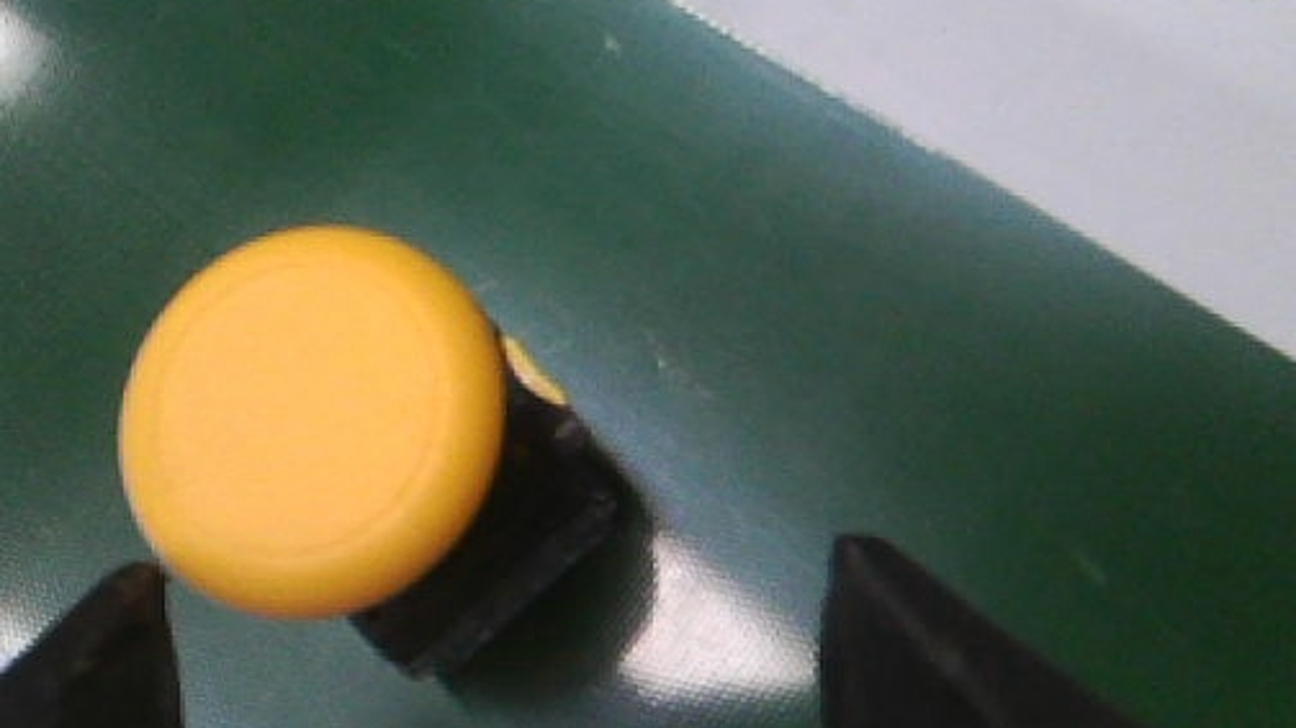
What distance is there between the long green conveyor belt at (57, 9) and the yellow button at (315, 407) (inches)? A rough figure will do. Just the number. 6
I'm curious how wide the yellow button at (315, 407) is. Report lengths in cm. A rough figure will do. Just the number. 4
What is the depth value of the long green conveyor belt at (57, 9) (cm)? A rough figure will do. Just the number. 24
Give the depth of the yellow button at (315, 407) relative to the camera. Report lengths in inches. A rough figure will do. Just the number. 5
